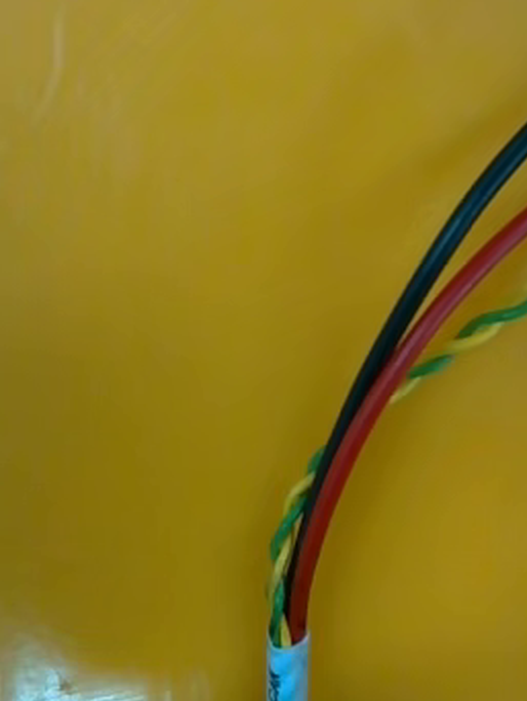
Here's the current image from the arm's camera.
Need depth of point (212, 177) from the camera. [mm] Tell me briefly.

77 millimetres, roughly.

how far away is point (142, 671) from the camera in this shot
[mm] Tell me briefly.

The depth is 93 millimetres.

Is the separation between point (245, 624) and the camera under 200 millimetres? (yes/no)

Yes.

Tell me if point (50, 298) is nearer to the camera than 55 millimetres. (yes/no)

No.

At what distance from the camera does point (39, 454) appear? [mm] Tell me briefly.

Around 86 millimetres.

